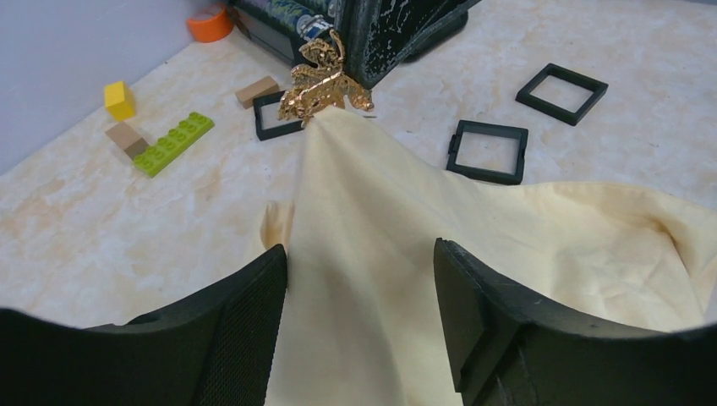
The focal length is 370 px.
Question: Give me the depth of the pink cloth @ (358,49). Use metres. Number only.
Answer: Not in the image.

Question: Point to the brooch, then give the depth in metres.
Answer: (325,85), 0.122 m

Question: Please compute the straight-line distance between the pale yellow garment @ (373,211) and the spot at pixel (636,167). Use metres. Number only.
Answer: 0.324

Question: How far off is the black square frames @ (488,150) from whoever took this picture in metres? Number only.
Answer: 0.370

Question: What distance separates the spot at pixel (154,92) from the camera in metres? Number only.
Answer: 0.501

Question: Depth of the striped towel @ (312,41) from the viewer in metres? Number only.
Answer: Not in frame.

